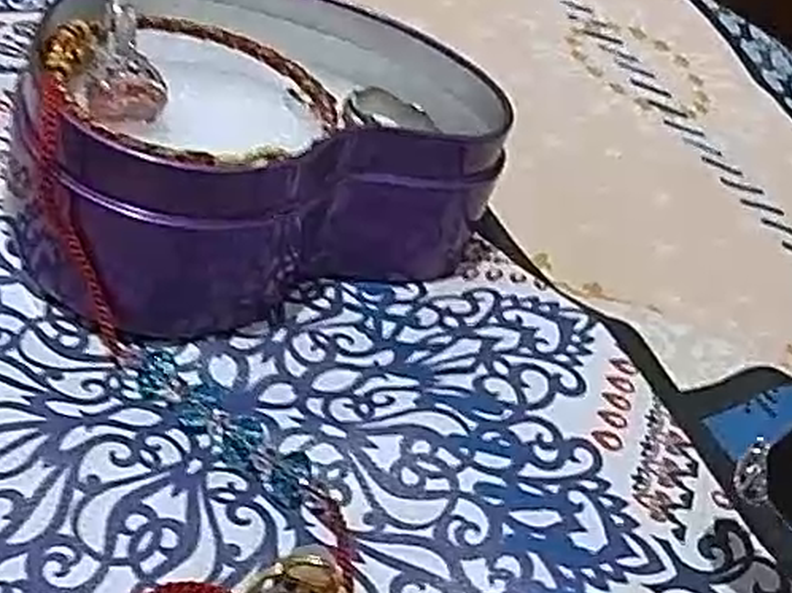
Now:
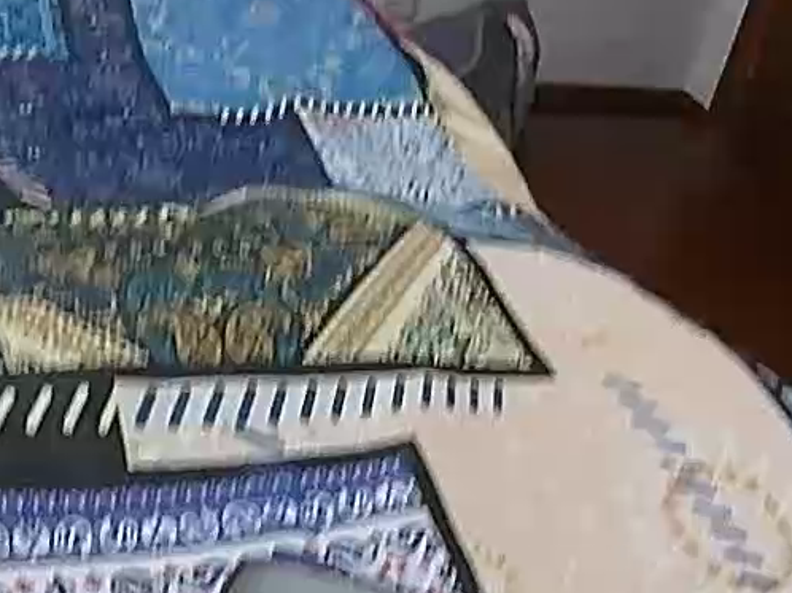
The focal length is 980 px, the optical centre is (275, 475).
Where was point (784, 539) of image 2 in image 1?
[695, 88]
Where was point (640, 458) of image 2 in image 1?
[544, 7]
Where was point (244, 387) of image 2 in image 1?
out of view
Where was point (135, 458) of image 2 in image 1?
out of view
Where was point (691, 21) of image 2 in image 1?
out of view
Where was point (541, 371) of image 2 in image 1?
out of view
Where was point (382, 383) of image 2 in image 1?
out of view
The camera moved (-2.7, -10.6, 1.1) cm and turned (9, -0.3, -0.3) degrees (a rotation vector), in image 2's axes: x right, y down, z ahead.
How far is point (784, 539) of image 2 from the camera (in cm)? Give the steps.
Same point in image 1: (695, 88)
Lens distortion: too large to triangulate
Depth ≈ 29.8 cm
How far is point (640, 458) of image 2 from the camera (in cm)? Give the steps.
Same point in image 1: (544, 7)
Lens distortion: too large to triangulate
Depth ≈ 31.2 cm
